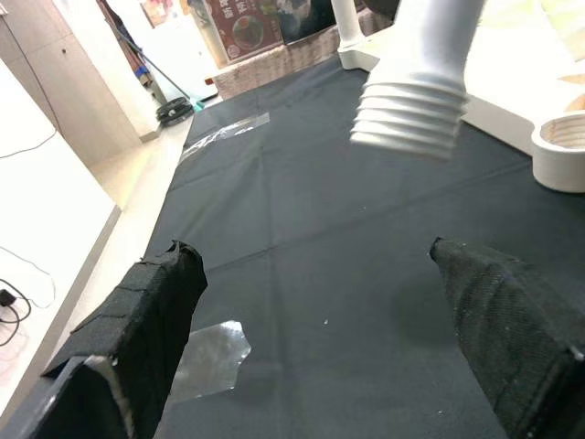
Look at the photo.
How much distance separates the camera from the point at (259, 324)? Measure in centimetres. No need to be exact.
27 cm
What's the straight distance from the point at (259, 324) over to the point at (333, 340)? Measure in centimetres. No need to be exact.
6 cm
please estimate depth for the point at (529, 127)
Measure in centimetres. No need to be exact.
30 cm
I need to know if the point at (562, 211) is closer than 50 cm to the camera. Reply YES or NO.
YES
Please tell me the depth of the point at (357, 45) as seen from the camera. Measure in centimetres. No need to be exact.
65 cm
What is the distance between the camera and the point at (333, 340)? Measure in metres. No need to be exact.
0.24 m
